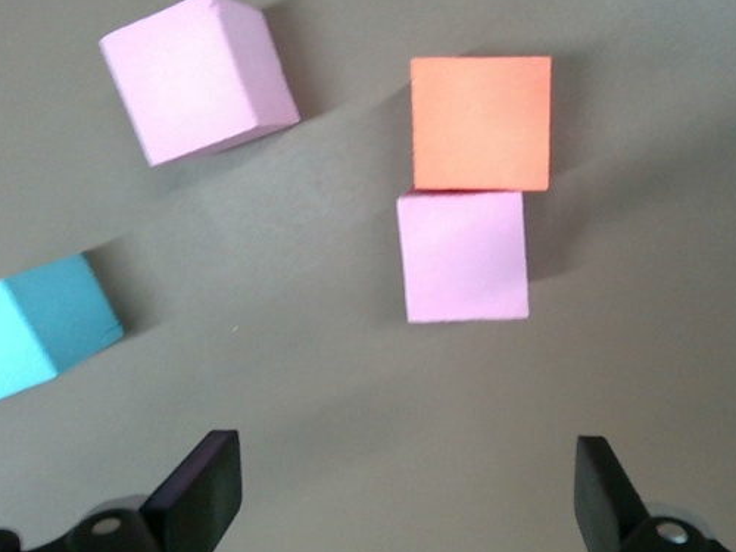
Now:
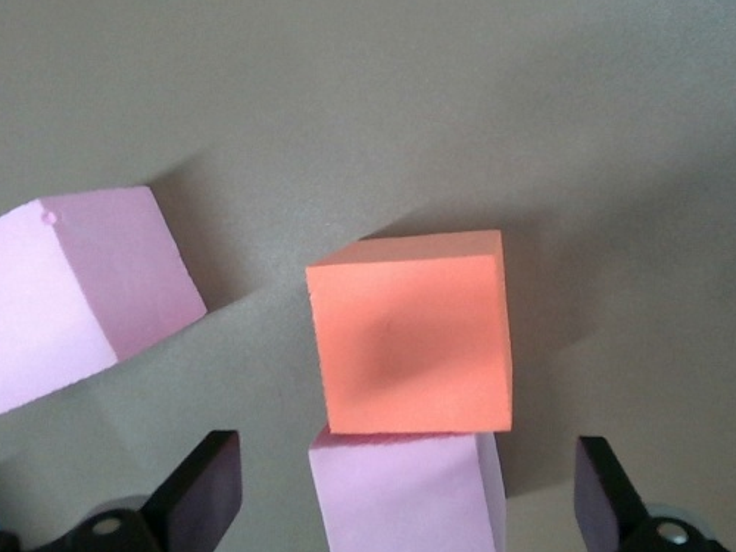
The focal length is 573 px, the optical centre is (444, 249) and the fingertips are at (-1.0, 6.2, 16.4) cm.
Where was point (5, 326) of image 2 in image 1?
[169, 92]
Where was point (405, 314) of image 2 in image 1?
[480, 99]
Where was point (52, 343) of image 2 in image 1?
[206, 108]
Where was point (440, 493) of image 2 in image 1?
[491, 235]
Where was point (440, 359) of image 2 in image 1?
[502, 136]
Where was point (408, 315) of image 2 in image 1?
[482, 101]
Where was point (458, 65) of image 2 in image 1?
out of view
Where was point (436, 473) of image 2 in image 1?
[490, 218]
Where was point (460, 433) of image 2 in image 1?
[511, 190]
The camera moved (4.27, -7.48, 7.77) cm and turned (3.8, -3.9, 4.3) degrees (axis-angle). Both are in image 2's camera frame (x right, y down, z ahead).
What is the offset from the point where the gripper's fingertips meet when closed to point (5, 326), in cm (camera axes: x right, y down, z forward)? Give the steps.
Match in image 1: (169, 92)
Lens distortion: small
Corrected for the turn = (169, 92) rotated by (-3.8, 3.9, -4.3) degrees = (210, 155)
Disparity in x = 210 - 5 = 205 px
Pixels from centre = 210 - 444 = -234 px
Depth = (focal length * move right - pixels from centre * move ahead) / disparity = (573 * 4.27 - (-234) * 7.77) / 205 = (2446.71 - (-1818.18)) / 205 = 4264.89 / 205 = 20.8 cm
Right of the camera ~ -16.2 cm
Down from the camera ~ 2.8 cm
Offset = (right, down, depth) - fingertips = (-16.2, 2.8, 20.8) - (-1.0, 6.2, 16.4) = (-15.2, -3.4, 4.4) cm
Is that point where the fingertips would close? no
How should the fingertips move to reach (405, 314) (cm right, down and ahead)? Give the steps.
Match in image 1: (480, 99)
Lens distortion: small
Corrected for the turn = (480, 99) rotated by (-3.8, 3.9, -4.3) degrees = (509, 134)
Disparity in y = 134 - 314 = -180 px
Pixels from centre = 134 - 249 = -115 px
Depth = (focal length * move down - pixels from centre * move ahead) / disparity = (573 * (-7.48) - (-115) * 7.77) / (-180) = (-4286.04 - (-893.55)) / (-180) = -3392.49 / (-180) = 18.8 cm
Right of the camera = (x - centre x) * depth / focal length = (405 - 444) * 18.8 / 573 = -1.3 cm
Down from the camera = (y - centre y) * depth / focal length = (314 - 249) * 18.8 / 573 = 2.1 cm
Offset = (right, down, depth) - fingertips = (-1.3, 2.1, 18.8) - (-1.0, 6.2, 16.4) = (-0.3, -4.1, 2.4) cm
Is that point where the fingertips would close? no
